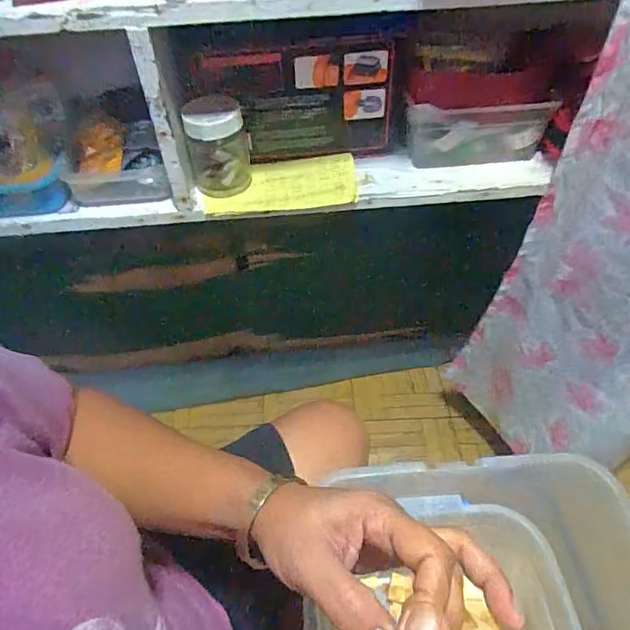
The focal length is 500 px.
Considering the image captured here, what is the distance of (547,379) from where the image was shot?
857 millimetres

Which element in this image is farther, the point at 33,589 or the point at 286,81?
the point at 286,81

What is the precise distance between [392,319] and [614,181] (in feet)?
1.625

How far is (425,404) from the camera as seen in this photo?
1198 mm

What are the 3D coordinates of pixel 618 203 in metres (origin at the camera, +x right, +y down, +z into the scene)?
(0.352, -0.128, 0.592)

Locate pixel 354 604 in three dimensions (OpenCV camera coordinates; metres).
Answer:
(0.018, 0.130, 0.221)

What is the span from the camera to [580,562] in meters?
0.528

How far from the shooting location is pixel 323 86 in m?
0.641

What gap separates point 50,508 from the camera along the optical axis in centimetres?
25.1

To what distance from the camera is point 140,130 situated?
700 millimetres

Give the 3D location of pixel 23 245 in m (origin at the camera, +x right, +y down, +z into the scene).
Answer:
(-0.593, -0.140, 1.018)

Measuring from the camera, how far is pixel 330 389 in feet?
4.224

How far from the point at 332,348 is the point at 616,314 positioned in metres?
0.677

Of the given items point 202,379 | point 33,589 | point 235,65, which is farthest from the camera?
point 202,379

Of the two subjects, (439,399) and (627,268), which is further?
(439,399)

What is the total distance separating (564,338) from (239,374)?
0.806 meters

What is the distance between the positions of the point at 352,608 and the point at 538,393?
774mm

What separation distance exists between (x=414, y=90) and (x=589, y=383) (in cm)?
54.3

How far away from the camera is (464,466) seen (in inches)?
21.20

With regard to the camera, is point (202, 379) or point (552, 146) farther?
point (202, 379)

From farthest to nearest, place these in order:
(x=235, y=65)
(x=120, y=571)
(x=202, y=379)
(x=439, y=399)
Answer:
(x=202, y=379) → (x=439, y=399) → (x=235, y=65) → (x=120, y=571)

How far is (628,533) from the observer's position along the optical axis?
0.494 m

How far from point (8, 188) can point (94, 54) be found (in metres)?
0.215
